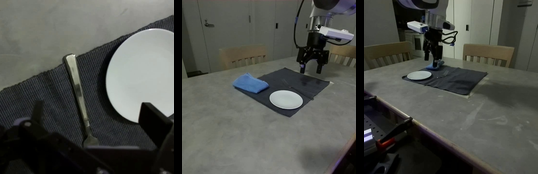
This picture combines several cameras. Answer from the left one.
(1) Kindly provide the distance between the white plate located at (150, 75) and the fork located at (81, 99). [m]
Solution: 0.111 m.
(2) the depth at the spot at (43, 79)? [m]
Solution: 0.245 m.
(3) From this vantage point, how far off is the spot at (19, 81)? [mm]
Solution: 238 mm.
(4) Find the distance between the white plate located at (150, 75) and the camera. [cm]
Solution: 28.3 cm.
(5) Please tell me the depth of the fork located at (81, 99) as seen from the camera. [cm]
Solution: 26.0 cm.
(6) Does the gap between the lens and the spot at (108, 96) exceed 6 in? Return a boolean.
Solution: True
